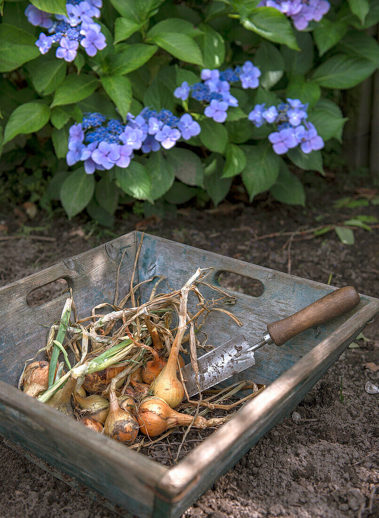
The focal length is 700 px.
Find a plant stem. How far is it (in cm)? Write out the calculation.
Location: (60, 340)
Opposite edges: (48, 385), (70, 298)
Size in pixels = sqrt((70 - 48)**2 + (385 - 298)**2) = 90 px
Real size ~ 12.4 cm
Depth = focal length * real size / size in pixels = 700 * 12.4 / 90 = 96.4 cm
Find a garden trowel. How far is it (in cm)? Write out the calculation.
Location: (274, 334)
Opposite edges: (186, 382), (357, 292)
Size in pixels = sqrt((357 - 186)**2 + (382 - 292)**2) = 193 px
Real size ~ 26.3 cm
Depth = focal length * real size / size in pixels = 700 * 26.3 / 193 = 95.4 cm
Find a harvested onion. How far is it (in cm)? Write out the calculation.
Location: (162, 417)
Opposite edges: (138, 414), (207, 424)
Size in pixels = sqrt((207 - 138)**2 + (424 - 414)**2) = 70 px
Real size ~ 9.2 cm
Depth = focal length * real size / size in pixels = 700 * 9.2 / 70 = 92.0 cm
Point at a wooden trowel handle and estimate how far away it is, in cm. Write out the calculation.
Location: (314, 315)
Opposite edges: (270, 335), (357, 292)
Size in pixels = sqrt((357 - 270)**2 + (335 - 292)**2) = 97 px
Real size ~ 12.8 cm
Depth = focal length * real size / size in pixels = 700 * 12.8 / 97 = 92.4 cm
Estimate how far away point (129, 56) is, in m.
1.273
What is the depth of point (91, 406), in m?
0.935
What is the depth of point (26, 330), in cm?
99.1
